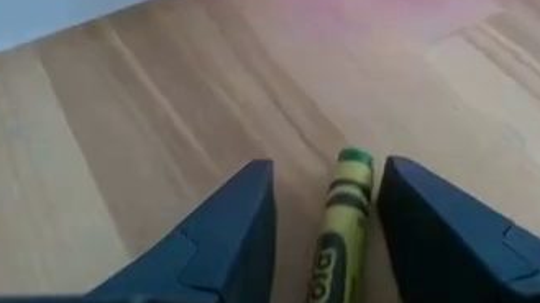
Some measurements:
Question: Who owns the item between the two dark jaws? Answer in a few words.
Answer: Can't tell from the photo

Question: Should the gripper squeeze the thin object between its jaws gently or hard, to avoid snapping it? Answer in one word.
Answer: Gently

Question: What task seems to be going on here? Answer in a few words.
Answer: Grasping or placing a crayon

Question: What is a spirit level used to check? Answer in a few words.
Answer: Whether a surface is level

